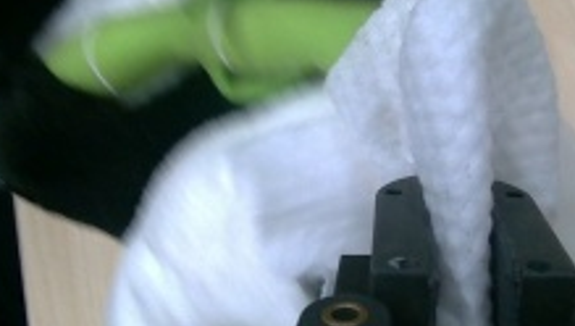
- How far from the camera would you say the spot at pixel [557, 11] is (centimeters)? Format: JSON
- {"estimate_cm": 23.7}
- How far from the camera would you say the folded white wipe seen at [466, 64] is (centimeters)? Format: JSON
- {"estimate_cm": 8.4}
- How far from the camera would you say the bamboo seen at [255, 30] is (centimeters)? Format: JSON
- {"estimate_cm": 13.8}
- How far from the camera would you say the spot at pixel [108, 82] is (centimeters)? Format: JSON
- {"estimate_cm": 15.5}
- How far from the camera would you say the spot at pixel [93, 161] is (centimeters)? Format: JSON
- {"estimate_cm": 15.8}
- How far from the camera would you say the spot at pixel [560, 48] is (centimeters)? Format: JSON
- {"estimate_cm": 22.9}
